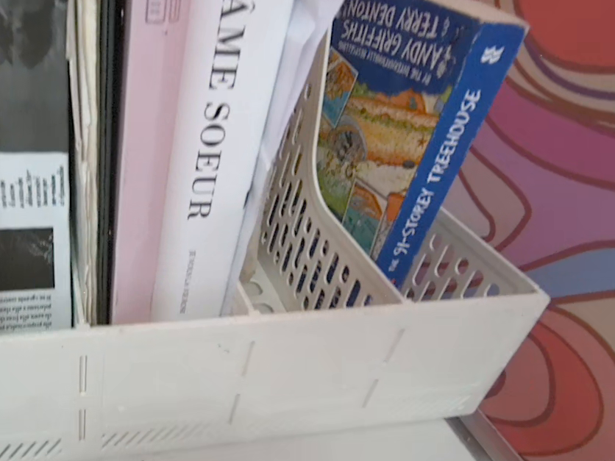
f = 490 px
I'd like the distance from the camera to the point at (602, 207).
13.9 inches
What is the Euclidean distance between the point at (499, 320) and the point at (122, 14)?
9.9 inches
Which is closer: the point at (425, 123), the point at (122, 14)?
The point at (122, 14)
